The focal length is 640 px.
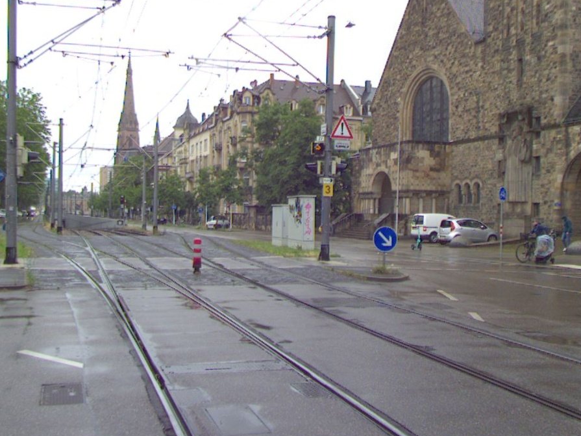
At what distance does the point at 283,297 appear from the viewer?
460 inches

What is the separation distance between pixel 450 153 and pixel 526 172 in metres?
7.82

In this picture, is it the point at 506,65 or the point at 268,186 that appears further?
the point at 268,186

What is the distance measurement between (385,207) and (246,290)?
4159 cm

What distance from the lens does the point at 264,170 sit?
63653 millimetres

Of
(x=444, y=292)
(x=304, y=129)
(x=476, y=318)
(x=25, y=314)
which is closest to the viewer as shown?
(x=25, y=314)

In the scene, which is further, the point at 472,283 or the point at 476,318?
the point at 472,283

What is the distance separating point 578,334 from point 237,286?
21.2 feet

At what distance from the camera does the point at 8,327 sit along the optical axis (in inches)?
317

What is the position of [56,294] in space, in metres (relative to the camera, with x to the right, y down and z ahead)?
(-4.25, 1.32, 11.33)

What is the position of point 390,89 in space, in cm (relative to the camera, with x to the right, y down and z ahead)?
(840, -1051, 5577)

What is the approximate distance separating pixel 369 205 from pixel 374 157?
368 centimetres

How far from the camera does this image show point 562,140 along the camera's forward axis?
126 ft

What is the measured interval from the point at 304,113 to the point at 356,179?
7684mm

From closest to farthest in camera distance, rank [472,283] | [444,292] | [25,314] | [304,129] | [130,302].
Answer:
1. [25,314]
2. [130,302]
3. [444,292]
4. [472,283]
5. [304,129]

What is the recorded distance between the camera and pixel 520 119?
4159 centimetres

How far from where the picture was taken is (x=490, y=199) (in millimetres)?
43932

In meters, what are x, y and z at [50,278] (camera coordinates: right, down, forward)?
(-5.29, 1.28, 13.77)

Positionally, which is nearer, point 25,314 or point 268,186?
point 25,314

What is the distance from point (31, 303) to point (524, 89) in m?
37.2

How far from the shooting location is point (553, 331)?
882 centimetres

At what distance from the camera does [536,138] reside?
40246 millimetres

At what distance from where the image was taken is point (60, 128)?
41804 mm
